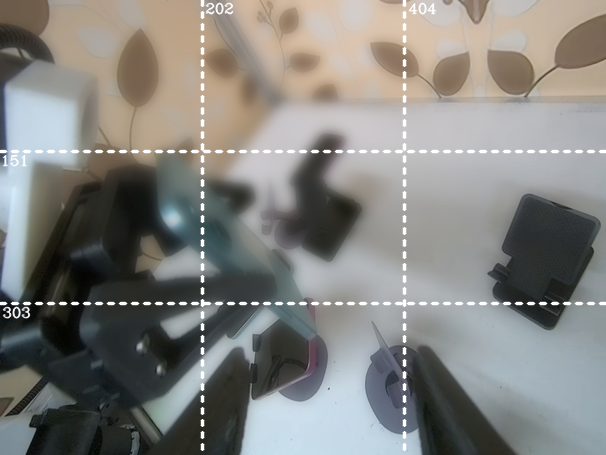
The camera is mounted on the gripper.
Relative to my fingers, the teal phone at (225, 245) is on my left.
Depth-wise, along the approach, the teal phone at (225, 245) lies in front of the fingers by 5.9cm.
